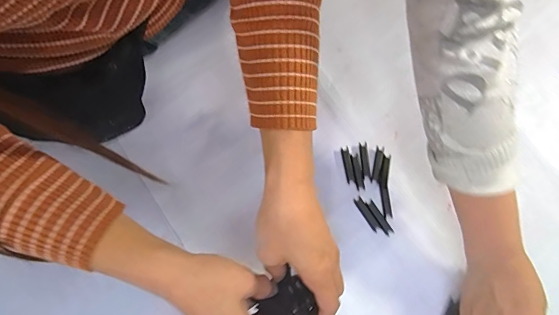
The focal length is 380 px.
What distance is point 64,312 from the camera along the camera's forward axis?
448 millimetres

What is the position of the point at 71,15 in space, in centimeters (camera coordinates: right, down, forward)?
(-16.6, -11.3, 32.3)

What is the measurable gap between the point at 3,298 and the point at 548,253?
651 mm

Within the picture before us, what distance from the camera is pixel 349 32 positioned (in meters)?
0.515

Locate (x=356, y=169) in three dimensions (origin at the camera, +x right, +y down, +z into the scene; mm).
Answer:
(96, 15, 460)

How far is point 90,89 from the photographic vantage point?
40.9cm

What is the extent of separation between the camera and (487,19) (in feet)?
0.861

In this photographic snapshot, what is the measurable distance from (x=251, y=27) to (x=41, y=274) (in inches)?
15.32

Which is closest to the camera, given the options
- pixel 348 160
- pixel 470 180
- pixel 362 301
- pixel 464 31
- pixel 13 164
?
pixel 464 31

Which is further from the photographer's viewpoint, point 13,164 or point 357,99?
point 357,99

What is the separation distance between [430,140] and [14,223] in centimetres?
33.7

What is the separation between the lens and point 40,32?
12.71 inches

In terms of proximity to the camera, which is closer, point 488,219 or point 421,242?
point 488,219

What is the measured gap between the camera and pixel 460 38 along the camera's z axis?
27.0 cm

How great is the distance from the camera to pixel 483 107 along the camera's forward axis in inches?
11.57

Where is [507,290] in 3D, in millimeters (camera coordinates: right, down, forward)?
(220, 128, 345)

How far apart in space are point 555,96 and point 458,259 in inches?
10.17

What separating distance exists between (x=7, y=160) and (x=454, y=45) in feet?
1.118

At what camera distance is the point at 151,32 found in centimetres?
43.7

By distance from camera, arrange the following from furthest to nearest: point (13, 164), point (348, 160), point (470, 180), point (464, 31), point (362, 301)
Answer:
point (348, 160)
point (362, 301)
point (470, 180)
point (13, 164)
point (464, 31)

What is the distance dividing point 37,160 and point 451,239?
42.2cm

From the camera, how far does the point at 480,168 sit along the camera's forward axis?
315 millimetres

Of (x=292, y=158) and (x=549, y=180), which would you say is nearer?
(x=292, y=158)
